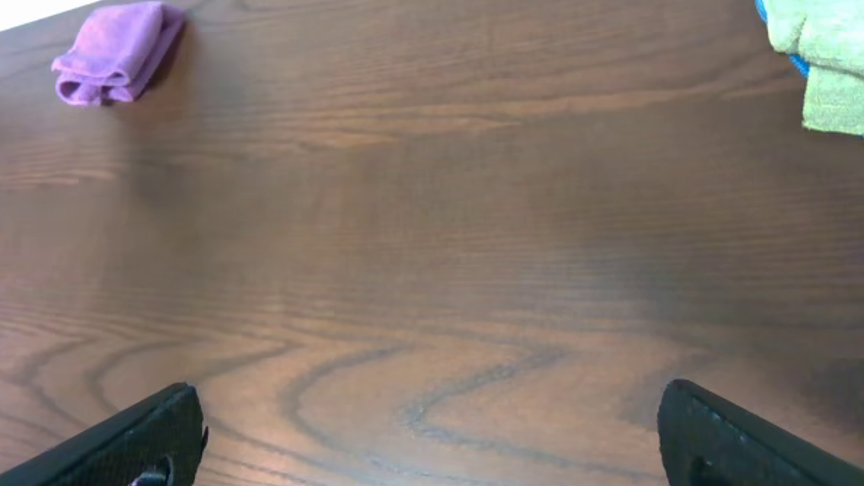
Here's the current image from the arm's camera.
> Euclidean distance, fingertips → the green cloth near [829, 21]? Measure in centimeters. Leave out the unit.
35.2
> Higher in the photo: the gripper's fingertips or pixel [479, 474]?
the gripper's fingertips
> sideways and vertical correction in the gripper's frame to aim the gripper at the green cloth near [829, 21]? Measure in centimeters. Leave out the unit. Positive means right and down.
(24.3, -7.7)
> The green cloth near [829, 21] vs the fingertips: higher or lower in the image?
higher
